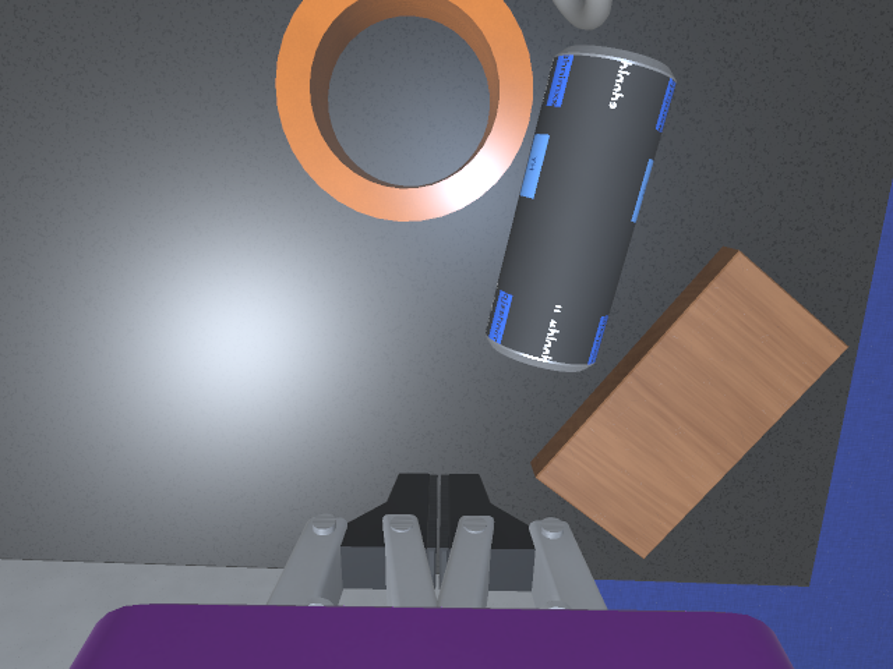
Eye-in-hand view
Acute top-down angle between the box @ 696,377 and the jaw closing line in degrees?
52°

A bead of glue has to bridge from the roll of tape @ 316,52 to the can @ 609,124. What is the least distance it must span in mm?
6mm

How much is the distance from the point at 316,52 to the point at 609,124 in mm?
120mm

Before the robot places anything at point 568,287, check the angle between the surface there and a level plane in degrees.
1°

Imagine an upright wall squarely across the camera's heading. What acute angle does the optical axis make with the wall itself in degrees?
14°

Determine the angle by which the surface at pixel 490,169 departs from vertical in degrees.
90°

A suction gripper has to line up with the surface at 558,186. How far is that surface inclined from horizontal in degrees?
34°

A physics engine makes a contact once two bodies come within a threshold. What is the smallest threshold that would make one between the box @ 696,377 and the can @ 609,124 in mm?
22mm

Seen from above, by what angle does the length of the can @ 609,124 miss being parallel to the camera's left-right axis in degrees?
77°

